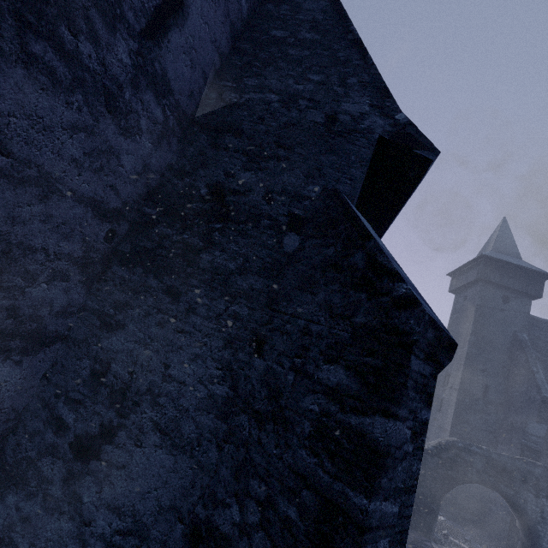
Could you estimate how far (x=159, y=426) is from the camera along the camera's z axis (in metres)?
2.58

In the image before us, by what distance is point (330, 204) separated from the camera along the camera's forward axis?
2.88m

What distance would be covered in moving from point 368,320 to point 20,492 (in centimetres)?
353

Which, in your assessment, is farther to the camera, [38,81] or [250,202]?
[250,202]

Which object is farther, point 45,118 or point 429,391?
point 45,118

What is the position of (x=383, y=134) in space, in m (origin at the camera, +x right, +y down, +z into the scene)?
(1.32, -1.70, 3.32)

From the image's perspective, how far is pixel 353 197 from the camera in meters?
3.11

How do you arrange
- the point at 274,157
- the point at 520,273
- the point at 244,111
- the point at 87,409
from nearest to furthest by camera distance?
the point at 87,409 → the point at 274,157 → the point at 244,111 → the point at 520,273

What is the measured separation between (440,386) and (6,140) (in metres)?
22.6

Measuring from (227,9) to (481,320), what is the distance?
67.1 ft

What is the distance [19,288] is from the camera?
7.72 ft

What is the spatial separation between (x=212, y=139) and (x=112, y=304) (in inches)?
94.4

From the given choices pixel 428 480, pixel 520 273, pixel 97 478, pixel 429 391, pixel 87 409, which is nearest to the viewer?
pixel 429 391

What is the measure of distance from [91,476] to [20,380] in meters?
1.13

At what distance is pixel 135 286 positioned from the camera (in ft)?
10.1

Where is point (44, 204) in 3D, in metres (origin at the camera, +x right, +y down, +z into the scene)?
(-1.95, -0.59, 2.32)

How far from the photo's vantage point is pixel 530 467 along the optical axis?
9.83 meters

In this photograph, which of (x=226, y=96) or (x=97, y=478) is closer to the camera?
(x=97, y=478)

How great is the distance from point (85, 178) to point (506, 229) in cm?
2639

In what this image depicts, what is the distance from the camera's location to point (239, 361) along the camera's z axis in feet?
8.80

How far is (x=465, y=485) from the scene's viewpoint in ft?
48.2

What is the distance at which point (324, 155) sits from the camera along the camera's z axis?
3.32 meters

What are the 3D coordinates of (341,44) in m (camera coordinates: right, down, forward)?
(0.96, -3.27, 3.90)
